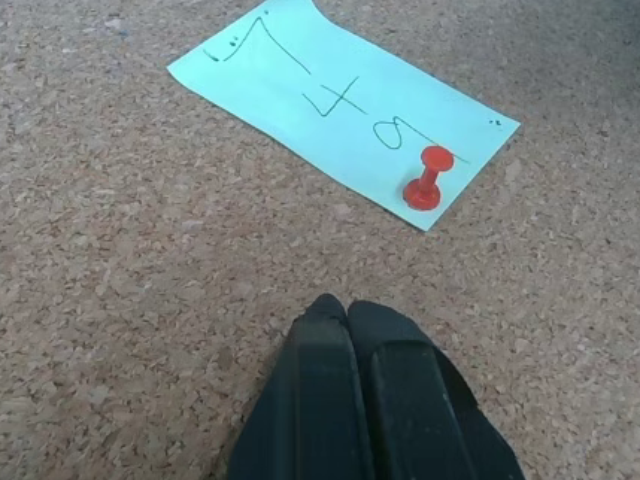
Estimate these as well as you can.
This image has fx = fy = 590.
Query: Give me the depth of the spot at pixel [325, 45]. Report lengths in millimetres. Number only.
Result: 165
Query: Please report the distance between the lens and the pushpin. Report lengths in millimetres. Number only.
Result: 126
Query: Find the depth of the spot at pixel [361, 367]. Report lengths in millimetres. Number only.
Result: 76
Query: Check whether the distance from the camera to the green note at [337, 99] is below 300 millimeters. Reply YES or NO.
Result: YES
